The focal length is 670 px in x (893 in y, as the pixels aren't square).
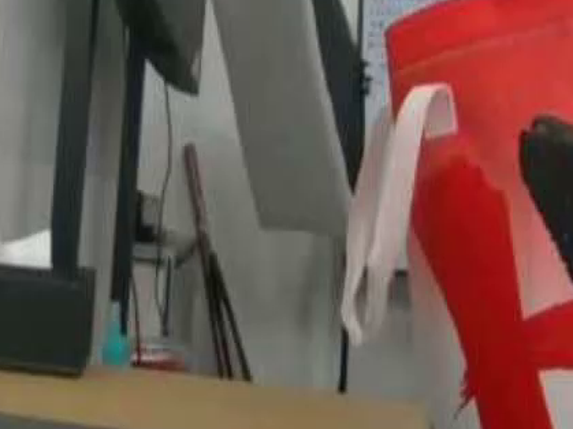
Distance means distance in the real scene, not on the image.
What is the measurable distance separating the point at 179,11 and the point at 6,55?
36.7cm

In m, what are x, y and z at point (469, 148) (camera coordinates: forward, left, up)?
(0.392, -0.102, 0.029)

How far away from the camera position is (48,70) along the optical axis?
1.122m

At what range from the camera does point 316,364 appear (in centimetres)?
313.5

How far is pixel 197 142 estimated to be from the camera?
3.114 metres

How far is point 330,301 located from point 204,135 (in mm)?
811

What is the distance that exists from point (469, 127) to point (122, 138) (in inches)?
48.38

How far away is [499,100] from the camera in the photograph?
0.379 metres

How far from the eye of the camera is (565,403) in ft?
1.122

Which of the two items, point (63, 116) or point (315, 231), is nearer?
point (63, 116)

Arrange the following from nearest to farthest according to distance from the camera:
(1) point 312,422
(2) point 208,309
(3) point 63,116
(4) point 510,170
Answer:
1. (4) point 510,170
2. (1) point 312,422
3. (3) point 63,116
4. (2) point 208,309

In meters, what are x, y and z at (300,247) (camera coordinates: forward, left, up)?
(3.134, -0.059, -0.110)

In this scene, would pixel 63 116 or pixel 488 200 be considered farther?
pixel 63 116

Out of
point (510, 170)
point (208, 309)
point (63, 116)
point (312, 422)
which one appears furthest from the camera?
point (208, 309)

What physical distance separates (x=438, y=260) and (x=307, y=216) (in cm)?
161.0

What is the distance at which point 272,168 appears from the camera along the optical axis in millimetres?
2071

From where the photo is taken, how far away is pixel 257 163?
212.4cm

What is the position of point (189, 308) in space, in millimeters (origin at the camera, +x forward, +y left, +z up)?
(3066, 446, -319)

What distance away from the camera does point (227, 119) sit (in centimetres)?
312.1

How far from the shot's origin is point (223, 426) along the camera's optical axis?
72.2 centimetres

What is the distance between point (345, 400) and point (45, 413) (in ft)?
1.349

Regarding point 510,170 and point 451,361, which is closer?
point 510,170
